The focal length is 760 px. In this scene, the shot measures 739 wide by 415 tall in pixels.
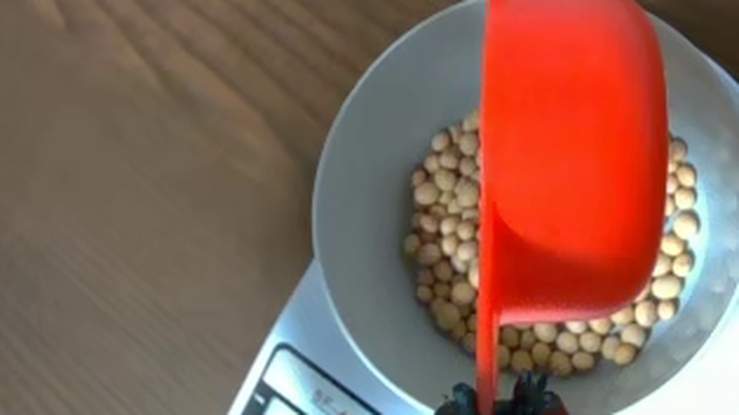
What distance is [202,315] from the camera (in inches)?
13.10

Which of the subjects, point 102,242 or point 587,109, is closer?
point 587,109

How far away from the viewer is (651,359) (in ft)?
0.646

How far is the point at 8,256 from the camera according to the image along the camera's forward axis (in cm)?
38.3

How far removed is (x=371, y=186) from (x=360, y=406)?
0.085 metres

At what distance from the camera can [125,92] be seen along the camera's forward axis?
1.219ft

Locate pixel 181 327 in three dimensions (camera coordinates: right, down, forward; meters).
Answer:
(-0.077, 0.050, 0.336)

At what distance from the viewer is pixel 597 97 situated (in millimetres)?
96

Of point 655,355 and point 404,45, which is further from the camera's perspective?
point 404,45

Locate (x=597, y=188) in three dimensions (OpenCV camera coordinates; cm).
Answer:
(2.9, -0.2, 9.5)

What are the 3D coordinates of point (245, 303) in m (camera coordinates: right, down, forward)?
(-0.050, 0.039, 0.325)

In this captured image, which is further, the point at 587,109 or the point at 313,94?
the point at 313,94

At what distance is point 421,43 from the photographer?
0.715 feet

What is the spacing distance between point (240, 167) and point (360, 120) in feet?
0.409

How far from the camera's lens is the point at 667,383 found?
0.565 ft

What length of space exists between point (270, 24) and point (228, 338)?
0.450ft

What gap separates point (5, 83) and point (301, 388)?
235 mm

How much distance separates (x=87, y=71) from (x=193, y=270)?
119 mm

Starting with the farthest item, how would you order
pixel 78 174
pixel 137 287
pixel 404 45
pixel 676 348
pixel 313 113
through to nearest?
pixel 78 174, pixel 137 287, pixel 313 113, pixel 404 45, pixel 676 348

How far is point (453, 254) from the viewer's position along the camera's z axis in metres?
0.235

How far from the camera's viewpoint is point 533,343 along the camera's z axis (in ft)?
0.737

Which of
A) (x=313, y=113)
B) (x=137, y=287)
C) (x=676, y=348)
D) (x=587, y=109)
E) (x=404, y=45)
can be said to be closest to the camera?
(x=587, y=109)

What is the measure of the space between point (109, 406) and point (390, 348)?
18.0 centimetres
